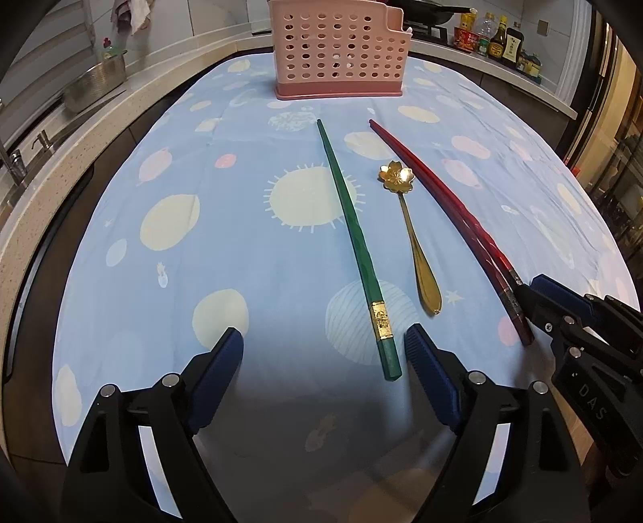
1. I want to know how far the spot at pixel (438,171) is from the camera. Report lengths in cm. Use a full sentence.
From where the picture was taken, the spot at pixel (438,171) is about 18.7 centimetres away.
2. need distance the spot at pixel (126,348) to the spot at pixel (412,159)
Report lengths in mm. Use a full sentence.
The estimated distance from the spot at pixel (412,159) to the spot at pixel (126,348) is 252 millimetres.
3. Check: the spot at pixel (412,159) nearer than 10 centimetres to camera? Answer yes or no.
no
